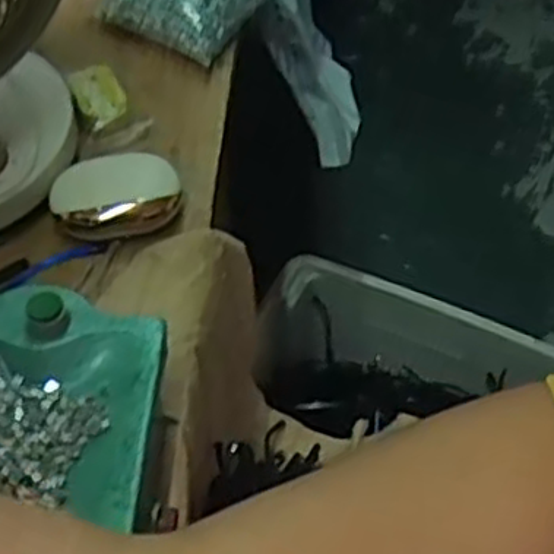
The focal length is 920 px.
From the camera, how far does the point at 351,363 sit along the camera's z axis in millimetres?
1282

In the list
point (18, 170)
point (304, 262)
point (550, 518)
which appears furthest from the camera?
point (304, 262)

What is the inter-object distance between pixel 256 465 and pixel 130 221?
0.275 m

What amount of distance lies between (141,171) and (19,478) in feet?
0.850

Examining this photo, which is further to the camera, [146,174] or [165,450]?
[146,174]

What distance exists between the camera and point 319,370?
4.193 feet

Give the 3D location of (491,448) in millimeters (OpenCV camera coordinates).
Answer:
(93, 74, 397)

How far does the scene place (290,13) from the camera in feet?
3.006

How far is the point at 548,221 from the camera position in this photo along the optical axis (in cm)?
169.5

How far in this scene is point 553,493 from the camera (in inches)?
15.23

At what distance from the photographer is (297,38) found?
37.18 inches

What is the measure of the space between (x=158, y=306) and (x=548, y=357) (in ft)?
2.209

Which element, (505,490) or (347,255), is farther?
(347,255)

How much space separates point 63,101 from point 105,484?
12.79 inches

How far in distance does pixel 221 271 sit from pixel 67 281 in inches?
4.02

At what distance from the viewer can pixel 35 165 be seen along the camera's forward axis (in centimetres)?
63.1

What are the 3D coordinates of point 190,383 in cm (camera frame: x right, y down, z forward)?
(-5.3, 6.6, 58.0)

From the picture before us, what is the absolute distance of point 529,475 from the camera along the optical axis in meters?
0.390

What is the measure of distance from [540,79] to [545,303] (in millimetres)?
634

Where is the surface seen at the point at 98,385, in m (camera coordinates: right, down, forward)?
(-0.095, 0.058, 0.502)

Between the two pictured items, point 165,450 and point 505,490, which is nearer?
point 505,490

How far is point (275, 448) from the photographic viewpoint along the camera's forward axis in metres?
0.859

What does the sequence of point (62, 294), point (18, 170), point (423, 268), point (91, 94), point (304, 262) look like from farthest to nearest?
point (423, 268) → point (304, 262) → point (91, 94) → point (18, 170) → point (62, 294)
